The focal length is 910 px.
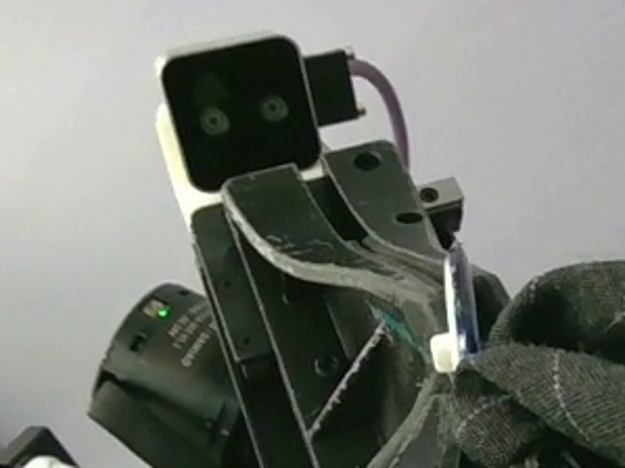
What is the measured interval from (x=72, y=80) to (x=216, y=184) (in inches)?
19.69

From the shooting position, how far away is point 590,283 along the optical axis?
0.12 meters

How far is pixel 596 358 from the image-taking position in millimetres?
111

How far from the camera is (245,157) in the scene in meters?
0.28

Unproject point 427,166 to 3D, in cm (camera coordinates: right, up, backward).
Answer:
(9.1, 5.2, -70.6)

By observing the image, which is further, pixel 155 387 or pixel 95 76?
pixel 95 76

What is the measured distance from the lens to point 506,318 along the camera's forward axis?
0.13 metres

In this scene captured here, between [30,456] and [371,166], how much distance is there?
0.34 m

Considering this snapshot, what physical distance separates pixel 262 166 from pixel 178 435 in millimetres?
104

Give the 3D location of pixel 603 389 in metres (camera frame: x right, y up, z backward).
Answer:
(0.034, -0.018, -0.102)

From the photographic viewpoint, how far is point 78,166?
761 millimetres

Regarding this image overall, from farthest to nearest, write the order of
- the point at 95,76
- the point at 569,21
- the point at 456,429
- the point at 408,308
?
1. the point at 95,76
2. the point at 569,21
3. the point at 408,308
4. the point at 456,429

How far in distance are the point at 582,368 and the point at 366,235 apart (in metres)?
0.12

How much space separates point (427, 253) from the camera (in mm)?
202

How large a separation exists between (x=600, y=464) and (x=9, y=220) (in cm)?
73.4

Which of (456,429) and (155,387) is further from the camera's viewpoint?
(155,387)

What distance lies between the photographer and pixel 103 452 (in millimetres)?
807

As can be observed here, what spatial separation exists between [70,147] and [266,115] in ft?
1.67

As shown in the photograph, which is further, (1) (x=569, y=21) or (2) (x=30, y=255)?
(2) (x=30, y=255)

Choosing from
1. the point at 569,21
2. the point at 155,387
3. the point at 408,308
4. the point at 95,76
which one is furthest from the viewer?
the point at 95,76

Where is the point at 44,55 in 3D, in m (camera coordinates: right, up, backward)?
(-0.195, 0.133, -0.750)

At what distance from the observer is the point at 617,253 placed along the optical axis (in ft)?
2.26

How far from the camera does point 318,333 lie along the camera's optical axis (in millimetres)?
233
